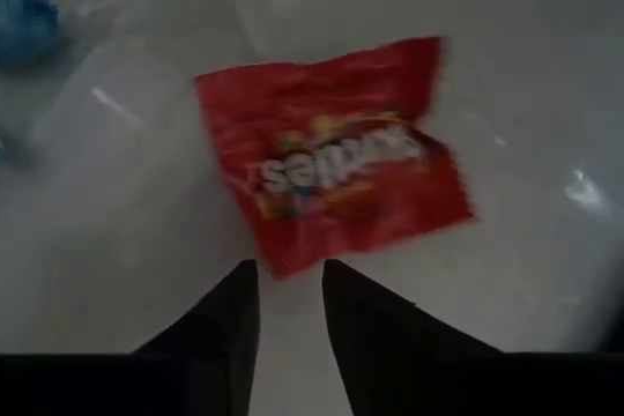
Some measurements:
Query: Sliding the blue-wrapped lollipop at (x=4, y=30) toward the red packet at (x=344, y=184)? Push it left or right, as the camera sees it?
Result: Right.
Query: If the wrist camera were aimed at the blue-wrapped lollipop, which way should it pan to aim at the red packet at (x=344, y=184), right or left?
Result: Right.
